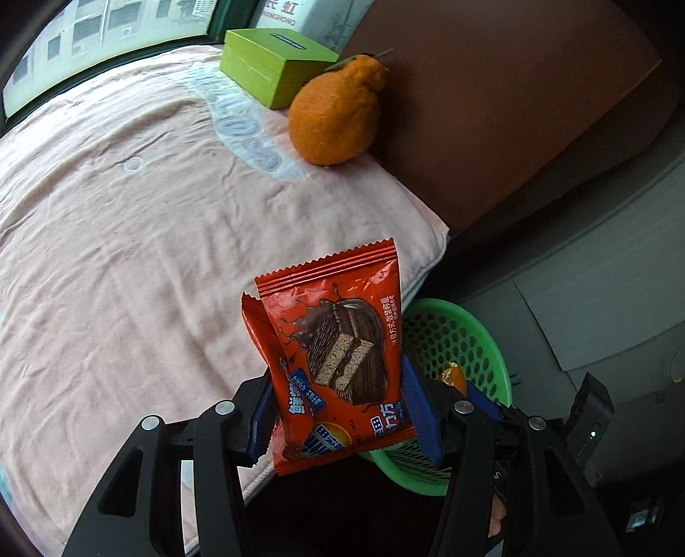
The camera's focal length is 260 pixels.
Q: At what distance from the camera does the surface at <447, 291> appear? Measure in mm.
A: 796 mm
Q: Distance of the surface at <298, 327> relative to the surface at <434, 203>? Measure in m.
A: 0.313 m
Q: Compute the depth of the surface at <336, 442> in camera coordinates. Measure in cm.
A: 10.0 cm
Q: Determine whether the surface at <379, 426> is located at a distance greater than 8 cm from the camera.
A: yes
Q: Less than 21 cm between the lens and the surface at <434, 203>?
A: no
